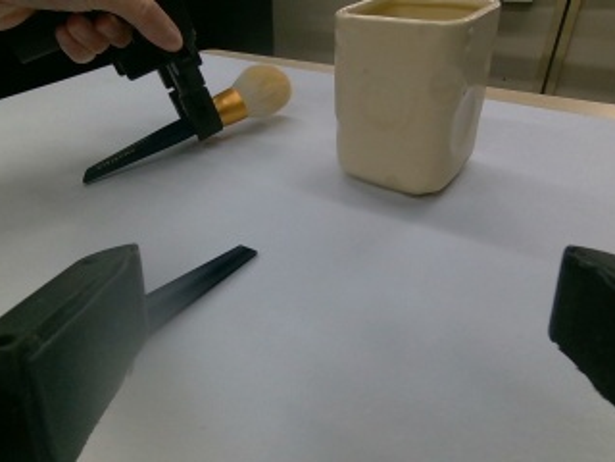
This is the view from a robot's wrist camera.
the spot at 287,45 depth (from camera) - 1746 millimeters
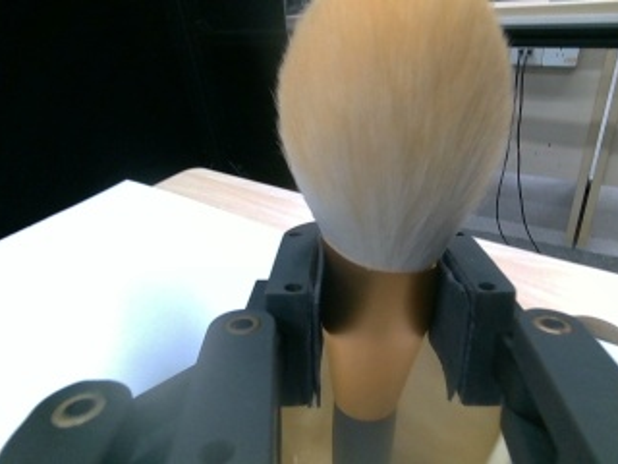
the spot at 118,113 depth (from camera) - 1358 millimeters
